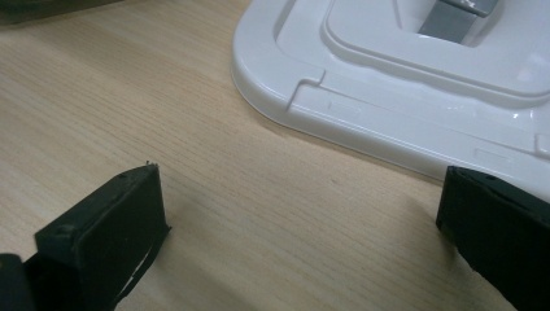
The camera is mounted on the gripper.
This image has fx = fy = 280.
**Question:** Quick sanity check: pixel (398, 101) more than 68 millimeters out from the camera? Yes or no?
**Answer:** Yes

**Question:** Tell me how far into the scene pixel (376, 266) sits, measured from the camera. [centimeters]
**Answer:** Looks like 9.0 centimeters.

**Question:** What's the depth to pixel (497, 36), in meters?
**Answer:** It's 0.121 meters away.

